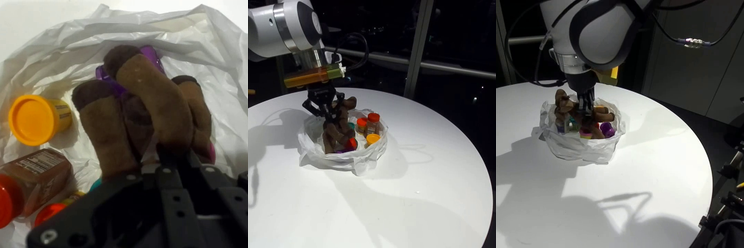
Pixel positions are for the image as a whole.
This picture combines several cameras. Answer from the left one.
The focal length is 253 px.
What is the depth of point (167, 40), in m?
0.22
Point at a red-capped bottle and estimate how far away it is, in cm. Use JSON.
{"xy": [37, 168], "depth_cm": 24.6}
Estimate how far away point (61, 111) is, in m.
0.27
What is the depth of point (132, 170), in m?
0.14
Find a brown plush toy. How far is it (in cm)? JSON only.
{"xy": [170, 110], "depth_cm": 13.8}
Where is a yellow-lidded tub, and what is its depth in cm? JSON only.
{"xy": [32, 119], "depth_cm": 25.1}
